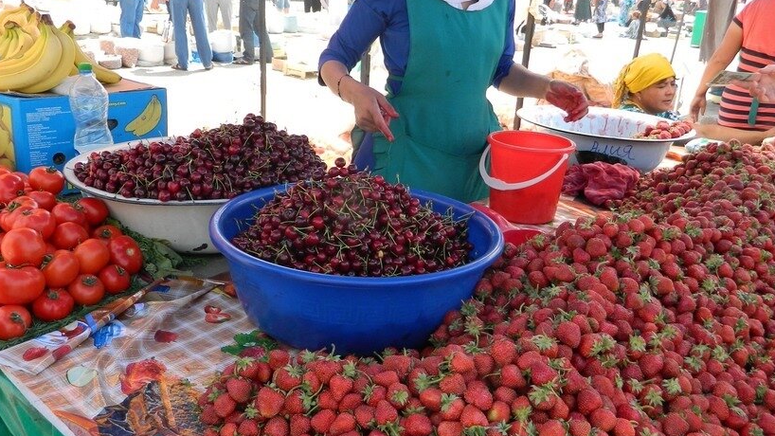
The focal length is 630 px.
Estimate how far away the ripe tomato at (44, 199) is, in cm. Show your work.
Endpoints: (27, 193), (56, 203)
Real size ≈ 9.3 cm
Apparent size = √((56 − 27)² + (203 − 193)²) = 31 px
Depth = focal length × real size / apparent size = 630 × 9.3 / 31 = 189.0 cm
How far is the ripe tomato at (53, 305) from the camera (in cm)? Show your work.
Endpoints: (31, 305), (74, 305)
Real size ≈ 11.1 cm
Apparent size = 74 − 31 = 43 px
Depth = focal length × real size / apparent size = 630 × 11.1 / 43 = 162.6 cm
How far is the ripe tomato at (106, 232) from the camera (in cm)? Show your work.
Endpoints: (94, 236), (119, 227)
Real size ≈ 8.0 cm
Apparent size = √((119 − 94)² + (236 − 227)²) = 27 px
Depth = focal length × real size / apparent size = 630 × 8.0 / 27 = 186.7 cm
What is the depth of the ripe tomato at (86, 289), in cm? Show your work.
Endpoints: (67, 289), (104, 289)
Real size ≈ 10.1 cm
Apparent size = 104 − 67 = 37 px
Depth = focal length × real size / apparent size = 630 × 10.1 / 37 = 172.0 cm
